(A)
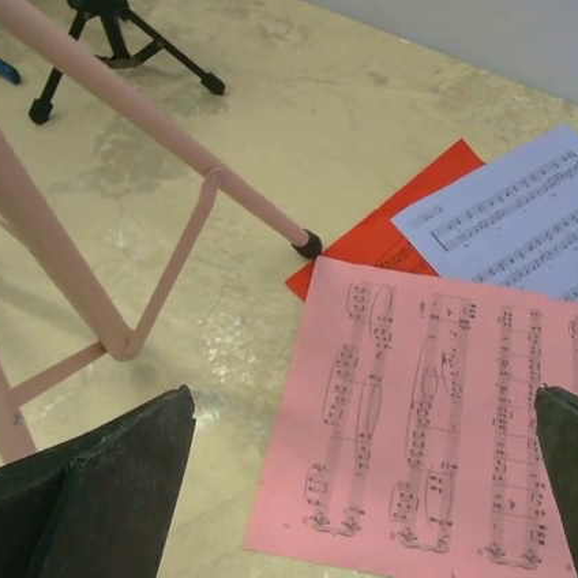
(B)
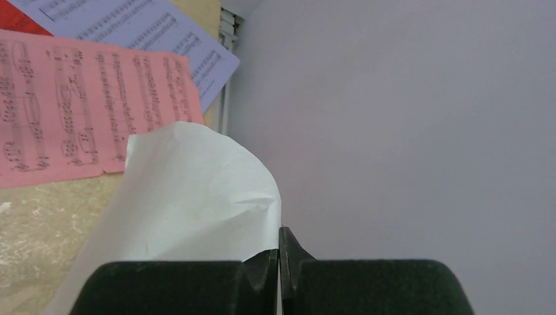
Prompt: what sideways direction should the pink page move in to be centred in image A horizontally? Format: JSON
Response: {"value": "left"}

